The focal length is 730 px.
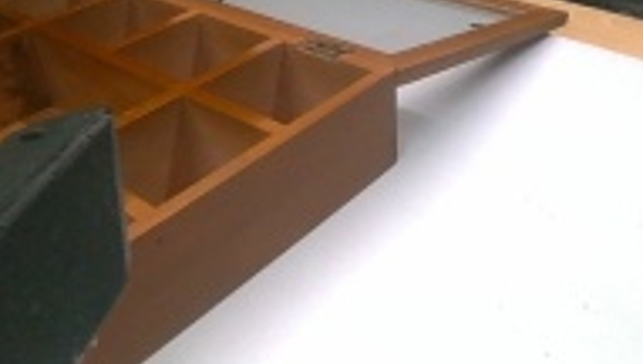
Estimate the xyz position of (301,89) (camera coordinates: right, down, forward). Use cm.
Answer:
(-0.9, -4.5, 35.3)

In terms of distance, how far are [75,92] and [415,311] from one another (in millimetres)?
219

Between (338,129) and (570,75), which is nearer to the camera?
(338,129)

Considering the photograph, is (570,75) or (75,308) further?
(570,75)

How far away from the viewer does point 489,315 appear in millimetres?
271

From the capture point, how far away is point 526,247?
11.74 inches

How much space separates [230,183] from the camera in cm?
26.6

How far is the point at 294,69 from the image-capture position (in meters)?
0.35

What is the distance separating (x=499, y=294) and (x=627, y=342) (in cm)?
4.7

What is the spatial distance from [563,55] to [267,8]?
0.20m

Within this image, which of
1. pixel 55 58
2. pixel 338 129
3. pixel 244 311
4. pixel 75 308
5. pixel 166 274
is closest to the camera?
pixel 75 308

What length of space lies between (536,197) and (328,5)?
0.24m

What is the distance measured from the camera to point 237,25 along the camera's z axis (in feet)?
1.24

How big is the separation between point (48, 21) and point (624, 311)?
1.047 feet

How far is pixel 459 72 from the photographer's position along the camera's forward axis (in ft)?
1.39

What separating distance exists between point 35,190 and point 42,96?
1.181 feet

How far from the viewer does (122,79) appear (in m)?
0.35

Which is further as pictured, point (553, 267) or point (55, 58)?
point (55, 58)

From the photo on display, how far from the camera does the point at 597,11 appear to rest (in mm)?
507

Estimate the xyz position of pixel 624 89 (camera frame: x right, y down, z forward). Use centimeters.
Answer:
(16.9, -5.2, 39.6)

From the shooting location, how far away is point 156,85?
32.9 centimetres

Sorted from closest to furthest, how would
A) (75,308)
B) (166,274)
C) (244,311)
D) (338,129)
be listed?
(75,308) → (166,274) → (244,311) → (338,129)

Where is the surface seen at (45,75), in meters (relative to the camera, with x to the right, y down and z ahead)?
(-0.149, -0.058, 0.400)
